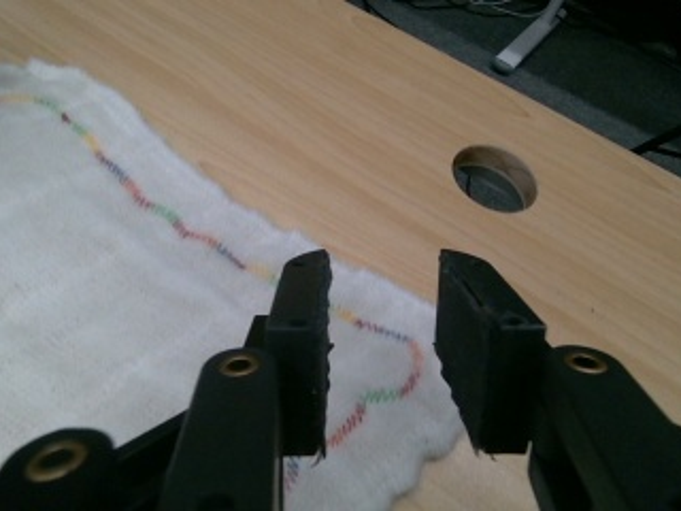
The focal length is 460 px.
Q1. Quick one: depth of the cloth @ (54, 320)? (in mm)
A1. 177 mm, roughly.

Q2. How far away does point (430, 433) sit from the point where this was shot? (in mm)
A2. About 177 mm from the camera.

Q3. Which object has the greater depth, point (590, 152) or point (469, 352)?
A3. Point (590, 152) is farther.

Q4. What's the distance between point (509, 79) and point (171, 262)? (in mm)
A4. Roughly 1521 mm.

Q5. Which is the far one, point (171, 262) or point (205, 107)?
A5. I think point (205, 107).

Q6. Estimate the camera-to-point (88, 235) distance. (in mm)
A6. Roughly 199 mm from the viewpoint.

